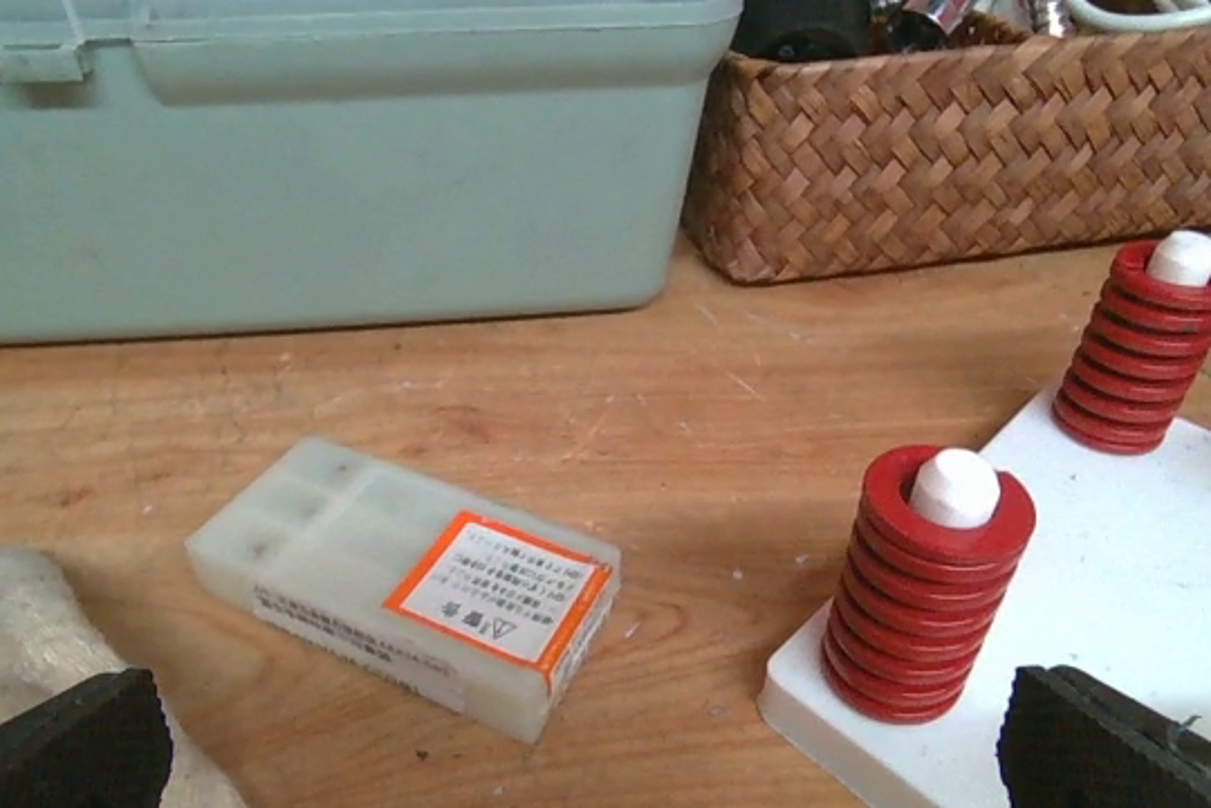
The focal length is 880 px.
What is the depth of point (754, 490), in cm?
25.3
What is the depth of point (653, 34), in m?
0.24
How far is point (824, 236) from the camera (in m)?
0.32
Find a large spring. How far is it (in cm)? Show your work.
Position in the image: (922, 584)
Opposite edges: (848, 553), (992, 616)
Apparent size = √((992 - 848)² + (616 - 553)²) = 157 px
Actual size ≈ 2.7 cm
Distance = focal length · actual size / apparent size = 880 · 2.7 / 157 = 15.1 cm
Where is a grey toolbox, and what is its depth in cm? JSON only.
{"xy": [164, 95], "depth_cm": 24.0}
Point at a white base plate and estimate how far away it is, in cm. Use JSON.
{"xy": [1147, 584], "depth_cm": 20.6}
